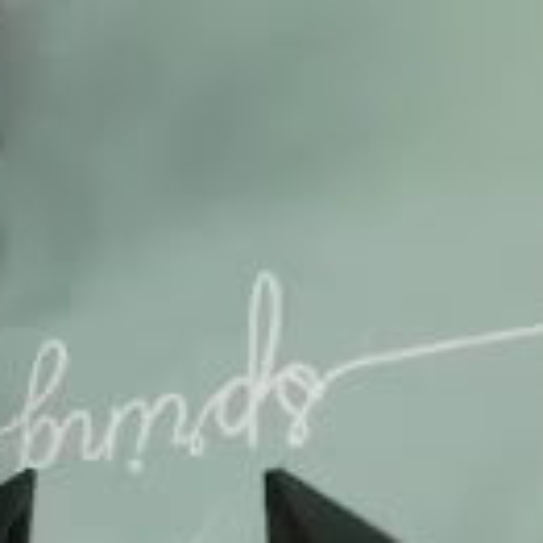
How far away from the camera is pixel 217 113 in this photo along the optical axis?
9.30 inches

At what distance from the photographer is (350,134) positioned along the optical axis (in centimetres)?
22.8

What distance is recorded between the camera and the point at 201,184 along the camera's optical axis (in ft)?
0.79

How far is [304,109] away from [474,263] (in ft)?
0.17

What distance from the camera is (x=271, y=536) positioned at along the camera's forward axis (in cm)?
18.8

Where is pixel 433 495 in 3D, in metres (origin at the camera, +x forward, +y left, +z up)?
(0.243, -0.040, -0.056)

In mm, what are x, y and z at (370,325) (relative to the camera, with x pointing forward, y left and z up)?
(238, -24, -13)

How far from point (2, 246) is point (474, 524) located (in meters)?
0.15

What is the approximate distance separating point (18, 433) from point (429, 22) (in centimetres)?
16.4

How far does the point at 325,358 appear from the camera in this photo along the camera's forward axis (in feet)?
0.80

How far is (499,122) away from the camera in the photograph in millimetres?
217

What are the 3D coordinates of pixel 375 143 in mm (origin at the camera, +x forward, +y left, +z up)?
(226, -24, 30)

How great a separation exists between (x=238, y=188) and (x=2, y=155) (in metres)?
0.07

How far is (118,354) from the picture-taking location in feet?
0.86

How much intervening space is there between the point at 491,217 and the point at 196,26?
83 mm

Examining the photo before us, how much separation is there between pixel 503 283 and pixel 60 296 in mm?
118

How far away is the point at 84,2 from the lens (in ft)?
0.79

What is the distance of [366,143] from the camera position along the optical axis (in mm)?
227
